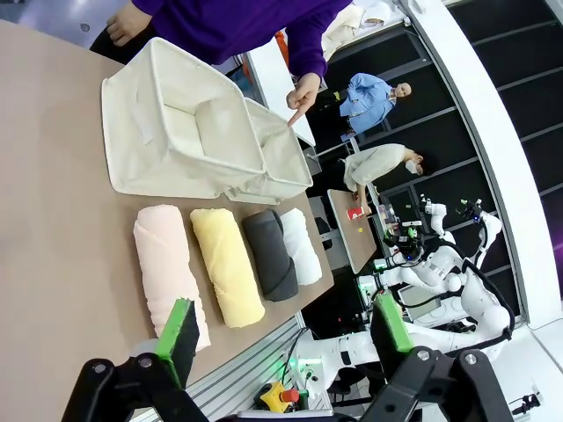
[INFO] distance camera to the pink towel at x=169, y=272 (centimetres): 41.3
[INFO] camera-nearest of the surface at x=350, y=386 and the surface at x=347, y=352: surface at x=347, y=352
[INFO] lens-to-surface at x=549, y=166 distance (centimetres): 298.5
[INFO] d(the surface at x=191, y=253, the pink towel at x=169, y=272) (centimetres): 14.3
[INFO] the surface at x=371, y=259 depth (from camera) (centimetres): 246.9
